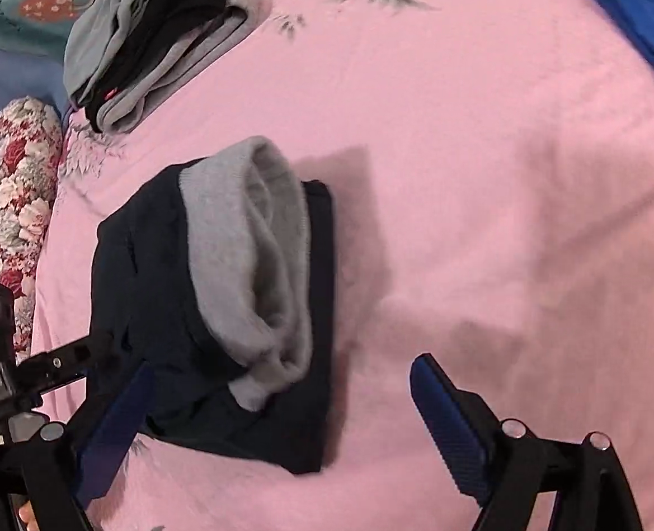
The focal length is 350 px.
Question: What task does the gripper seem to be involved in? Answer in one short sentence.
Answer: It seems to be folding or stacking clothes on a bed.

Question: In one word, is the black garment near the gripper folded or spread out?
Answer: Folded

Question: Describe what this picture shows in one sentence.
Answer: Two dark gripper fingers are near a black garment with a grey piece on top, lying on a pink sheet with more clothes and a floral cushion at the upper left.

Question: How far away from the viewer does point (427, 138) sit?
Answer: Around 18 centimeters

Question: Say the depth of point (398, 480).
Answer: Around 13 centimeters

